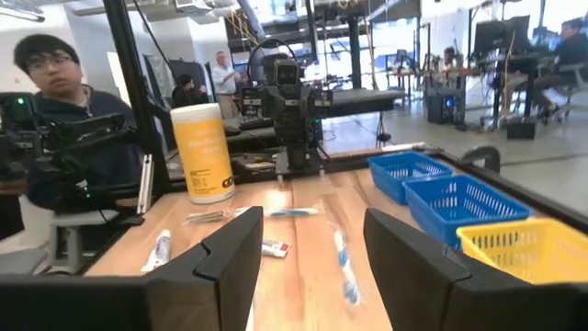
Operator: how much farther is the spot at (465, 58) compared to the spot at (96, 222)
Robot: 339.3 cm
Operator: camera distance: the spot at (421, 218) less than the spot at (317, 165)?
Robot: yes
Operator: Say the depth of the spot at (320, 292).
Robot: 36.0 cm
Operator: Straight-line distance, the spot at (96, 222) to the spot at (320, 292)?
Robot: 55.5 cm
